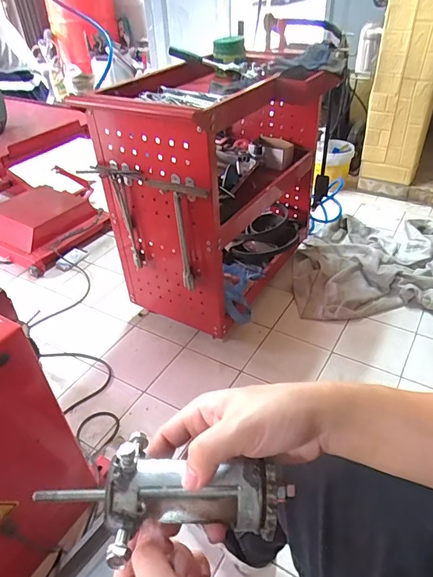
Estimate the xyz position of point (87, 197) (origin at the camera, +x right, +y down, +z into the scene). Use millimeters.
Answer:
(-682, -481, 2201)

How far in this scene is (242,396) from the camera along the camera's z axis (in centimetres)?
27.7

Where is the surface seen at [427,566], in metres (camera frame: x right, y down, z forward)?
(0.171, 0.225, 0.338)

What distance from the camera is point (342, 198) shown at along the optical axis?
2129 mm

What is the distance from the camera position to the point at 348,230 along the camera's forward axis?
6.034 ft

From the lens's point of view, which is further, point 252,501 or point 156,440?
point 156,440

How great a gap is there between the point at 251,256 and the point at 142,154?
0.628 m

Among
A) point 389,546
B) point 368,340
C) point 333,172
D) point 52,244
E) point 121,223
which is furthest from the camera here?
point 333,172

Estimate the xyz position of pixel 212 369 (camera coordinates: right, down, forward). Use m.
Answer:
(-0.013, 0.247, 1.269)

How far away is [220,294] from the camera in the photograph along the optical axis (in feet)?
3.924

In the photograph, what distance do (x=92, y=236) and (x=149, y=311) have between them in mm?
647

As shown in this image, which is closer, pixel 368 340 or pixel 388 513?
pixel 388 513

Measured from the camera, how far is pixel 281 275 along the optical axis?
1.594m

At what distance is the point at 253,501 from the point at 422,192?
7.184 ft

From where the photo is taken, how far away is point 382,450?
0.289 metres

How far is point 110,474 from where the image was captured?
263 millimetres

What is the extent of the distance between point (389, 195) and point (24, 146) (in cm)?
172.1

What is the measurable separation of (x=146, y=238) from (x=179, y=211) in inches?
8.10

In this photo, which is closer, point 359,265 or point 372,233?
point 359,265

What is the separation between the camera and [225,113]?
109.6 cm

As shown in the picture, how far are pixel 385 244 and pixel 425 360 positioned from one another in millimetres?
564

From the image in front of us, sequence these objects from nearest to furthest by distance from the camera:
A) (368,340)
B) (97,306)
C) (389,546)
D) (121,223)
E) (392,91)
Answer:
(389,546) < (121,223) < (368,340) < (97,306) < (392,91)

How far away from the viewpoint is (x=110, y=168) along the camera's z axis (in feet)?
3.555
